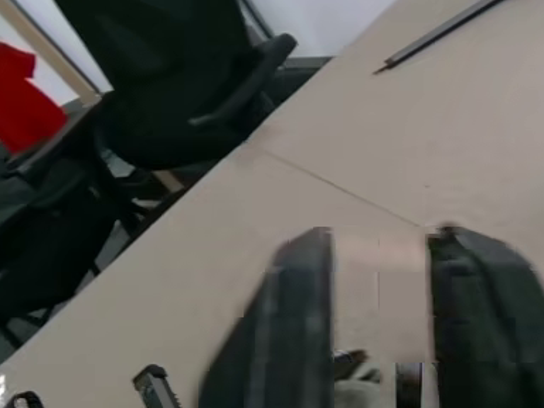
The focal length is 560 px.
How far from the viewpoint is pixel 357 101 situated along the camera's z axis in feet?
1.816

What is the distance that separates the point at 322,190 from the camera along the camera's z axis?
47.8 cm

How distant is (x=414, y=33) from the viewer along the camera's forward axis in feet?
1.910

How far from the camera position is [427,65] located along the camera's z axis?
0.522m

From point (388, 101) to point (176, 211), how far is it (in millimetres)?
256

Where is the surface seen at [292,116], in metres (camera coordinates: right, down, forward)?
(0.024, -0.095, 0.614)

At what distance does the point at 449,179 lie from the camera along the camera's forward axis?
1.277 ft

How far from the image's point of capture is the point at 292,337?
0.071 metres

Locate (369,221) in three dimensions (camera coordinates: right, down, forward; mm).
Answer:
(72, 13, 412)

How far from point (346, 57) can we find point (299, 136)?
5.35 inches

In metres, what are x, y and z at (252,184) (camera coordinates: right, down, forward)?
(-0.018, -0.019, 0.560)

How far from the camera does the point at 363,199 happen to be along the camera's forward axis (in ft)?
1.425

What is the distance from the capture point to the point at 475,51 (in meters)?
0.491

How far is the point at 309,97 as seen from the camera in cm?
62.6

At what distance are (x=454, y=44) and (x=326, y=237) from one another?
0.486 metres
